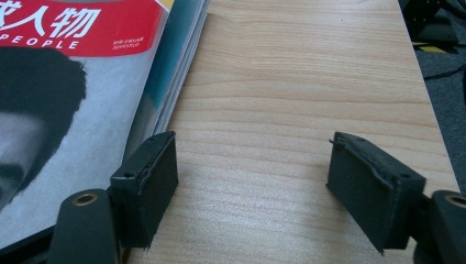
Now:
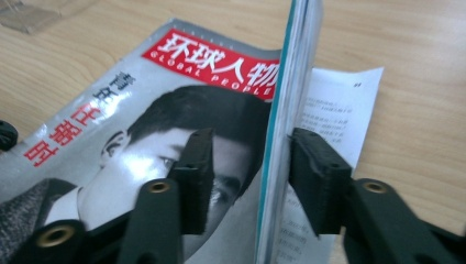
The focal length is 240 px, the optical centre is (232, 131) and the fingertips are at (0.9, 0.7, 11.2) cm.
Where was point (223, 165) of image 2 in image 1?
[2, 148]
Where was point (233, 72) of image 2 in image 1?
[32, 24]
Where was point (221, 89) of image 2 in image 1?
[12, 48]
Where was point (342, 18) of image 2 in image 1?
out of view
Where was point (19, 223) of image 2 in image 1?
out of view
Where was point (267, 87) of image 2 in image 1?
[74, 39]
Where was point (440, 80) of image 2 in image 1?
out of view
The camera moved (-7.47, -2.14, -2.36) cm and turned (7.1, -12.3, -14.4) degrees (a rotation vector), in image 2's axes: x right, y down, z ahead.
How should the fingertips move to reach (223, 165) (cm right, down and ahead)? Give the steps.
Same point in image 1: (2, 148)
Lens distortion: small
Without the rotation = (2, 148) rotated by (-7.1, 12.3, 14.4) degrees = (83, 130)
Parallax in x = 83 − 223 = -140 px
Pixels from centre = 83 − 232 = -149 px
Depth = (focal length × move right − pixels from centre × move ahead) ÷ parallax = (240 × (-7.47) − (-149) × (-2.36)) ÷ (-140) = (-1792.8 − 351.64) ÷ (-140) = -2144.44 ÷ (-140) = 15.3 cm
Right of the camera = (x − centre x) × depth ÷ focal length = (223 − 232) × 15.3 ÷ 240 = -0.6 cm
Down from the camera = (y − centre y) × depth ÷ focal length = (165 − 131) × 15.3 ÷ 240 = 2.2 cm
From the fingertips = (right, down, depth) − fingertips = (-0.6, 2.2, 15.3) − (0.9, 0.7, 11.2) = (-1.5, 1.5, 4.1) cm
Between the fingers? no
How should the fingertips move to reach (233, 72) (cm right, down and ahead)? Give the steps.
Same point in image 1: (32, 24)
Lens distortion: small
Without the rotation = (32, 24) rotated by (-7.1, 12.3, 14.4) degrees = (136, 36)
Parallax in x = 136 − 233 = -97 px
Pixels from centre = 136 − 232 = -96 px
Depth = (focal length × move right − pixels from centre × move ahead) ÷ parallax = (240 × (-7.47) − (-96) × (-2.36)) ÷ (-97) = (-1792.8 − 226.56) ÷ (-97) = -2019.36 ÷ (-97) = 20.8 cm
Right of the camera = (x − centre x) × depth ÷ focal length = (233 − 232) × 20.8 ÷ 240 = 0.1 cm
Down from the camera = (y − centre y) × depth ÷ focal length = (72 − 131) × 20.8 ÷ 240 = -5.1 cm
From the fingertips = (right, down, depth) − fingertips = (0.1, -5.1, 20.8) − (0.9, 0.7, 11.2) = (-0.8, -5.8, 9.6) cm
Between the fingers? no
